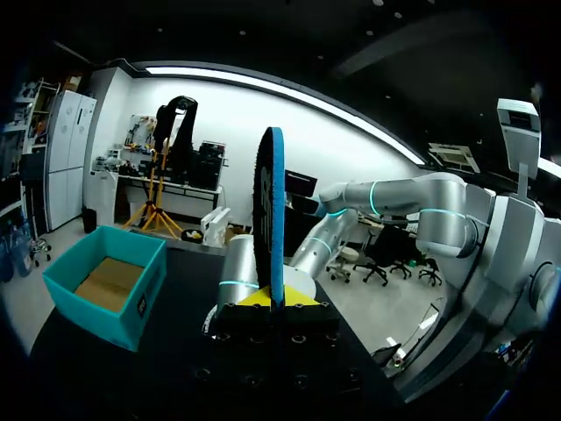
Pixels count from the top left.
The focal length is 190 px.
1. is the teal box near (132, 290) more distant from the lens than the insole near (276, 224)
yes
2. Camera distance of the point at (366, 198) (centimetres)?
48.7 cm
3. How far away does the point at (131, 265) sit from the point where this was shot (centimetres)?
52.0 cm
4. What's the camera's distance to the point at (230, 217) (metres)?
3.041 m
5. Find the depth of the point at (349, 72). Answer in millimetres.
2008 mm
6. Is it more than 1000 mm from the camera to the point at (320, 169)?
yes
